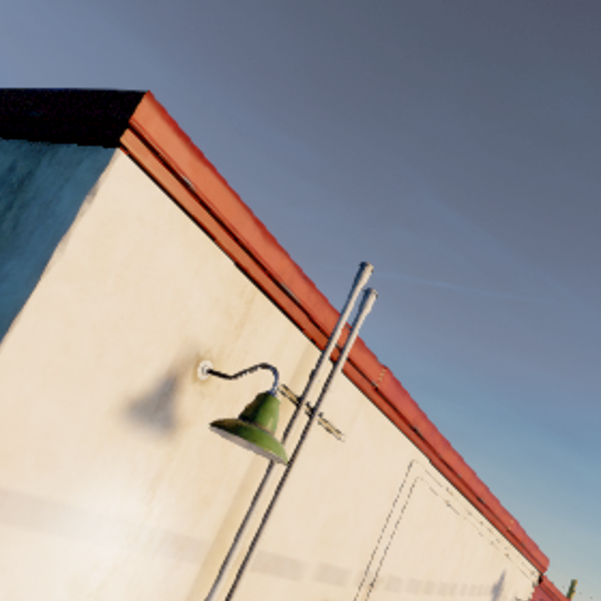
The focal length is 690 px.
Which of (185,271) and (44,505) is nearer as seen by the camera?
(44,505)

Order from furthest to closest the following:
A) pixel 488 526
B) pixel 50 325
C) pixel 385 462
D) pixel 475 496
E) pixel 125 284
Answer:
pixel 488 526 > pixel 475 496 > pixel 385 462 > pixel 125 284 > pixel 50 325

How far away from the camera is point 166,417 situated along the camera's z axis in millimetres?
3684

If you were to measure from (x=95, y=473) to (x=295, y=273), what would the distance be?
166cm

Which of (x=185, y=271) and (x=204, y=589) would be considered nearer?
(x=185, y=271)

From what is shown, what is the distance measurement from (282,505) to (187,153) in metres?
2.57

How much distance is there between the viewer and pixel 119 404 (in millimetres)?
3406

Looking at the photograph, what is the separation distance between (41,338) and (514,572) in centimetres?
916

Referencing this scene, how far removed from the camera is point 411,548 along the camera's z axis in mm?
6713

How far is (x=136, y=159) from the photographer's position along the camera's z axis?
3196 mm

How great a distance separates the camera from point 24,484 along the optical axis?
120 inches

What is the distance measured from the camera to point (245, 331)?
4085 mm

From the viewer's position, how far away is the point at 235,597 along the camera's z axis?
4260mm

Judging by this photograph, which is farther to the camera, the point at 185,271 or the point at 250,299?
the point at 250,299

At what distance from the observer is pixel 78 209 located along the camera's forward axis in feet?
10.1

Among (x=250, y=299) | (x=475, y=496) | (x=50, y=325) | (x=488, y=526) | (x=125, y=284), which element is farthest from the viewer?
(x=488, y=526)

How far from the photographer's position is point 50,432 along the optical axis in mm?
3113

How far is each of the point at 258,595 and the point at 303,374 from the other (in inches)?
63.1

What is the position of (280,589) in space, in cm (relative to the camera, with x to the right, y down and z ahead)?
(-15, 214, 491)

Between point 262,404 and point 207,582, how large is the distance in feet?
4.94

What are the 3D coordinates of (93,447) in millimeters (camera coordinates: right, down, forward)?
(-1011, 732, 3322)

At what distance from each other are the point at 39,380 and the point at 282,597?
2861 millimetres

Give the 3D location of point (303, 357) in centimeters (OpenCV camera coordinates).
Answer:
(2, 40, 462)
